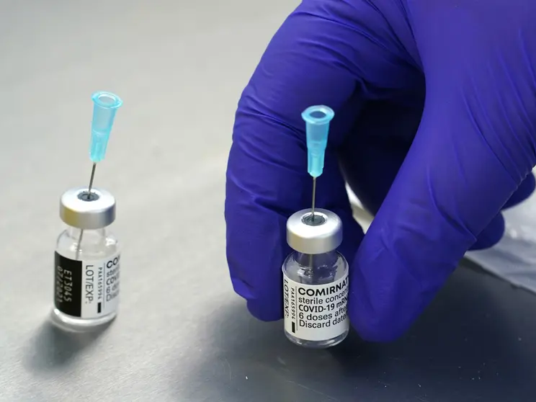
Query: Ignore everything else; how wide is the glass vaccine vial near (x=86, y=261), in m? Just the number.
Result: 0.016
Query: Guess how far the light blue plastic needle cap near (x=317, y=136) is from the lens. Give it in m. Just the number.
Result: 0.260
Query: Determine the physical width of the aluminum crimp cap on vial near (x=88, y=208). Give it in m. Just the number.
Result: 0.013
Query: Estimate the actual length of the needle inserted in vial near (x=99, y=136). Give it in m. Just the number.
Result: 0.040
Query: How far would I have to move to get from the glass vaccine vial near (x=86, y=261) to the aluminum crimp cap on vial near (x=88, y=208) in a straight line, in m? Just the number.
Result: 0.013
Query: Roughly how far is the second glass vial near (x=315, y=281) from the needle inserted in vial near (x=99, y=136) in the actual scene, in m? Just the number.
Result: 0.063
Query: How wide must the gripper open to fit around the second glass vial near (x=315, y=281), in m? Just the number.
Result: 0.015
